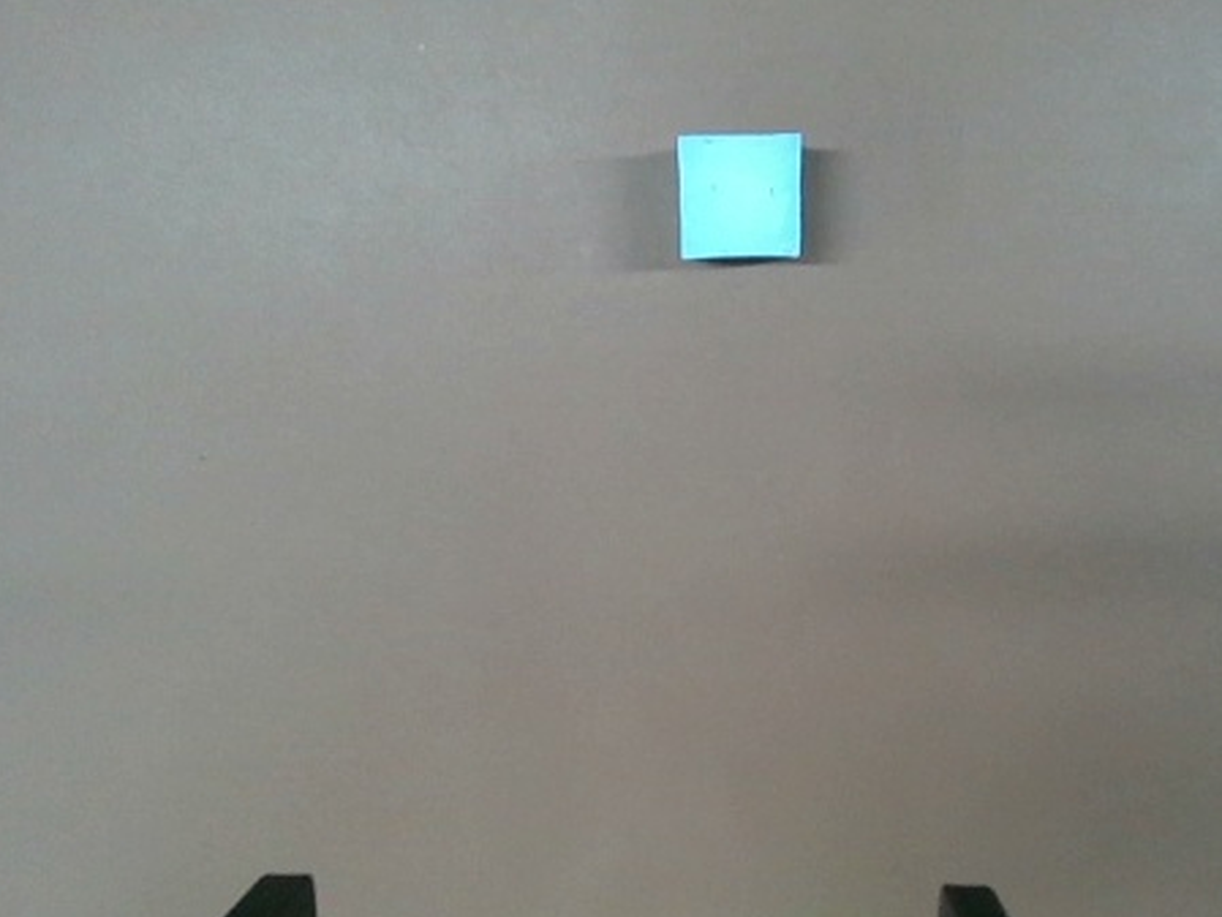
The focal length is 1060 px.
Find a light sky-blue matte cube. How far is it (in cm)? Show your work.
Location: (736, 175)
Opposite edges: (740, 134), (740, 257)
Size in the image = 257 - 134 = 123 px
Actual size ≈ 5.9 cm
Depth = focal length × actual size / size in the image = 1060 × 5.9 / 123 = 50.8 cm
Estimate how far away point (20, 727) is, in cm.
68.5
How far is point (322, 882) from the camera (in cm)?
70.9
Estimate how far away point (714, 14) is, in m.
0.556
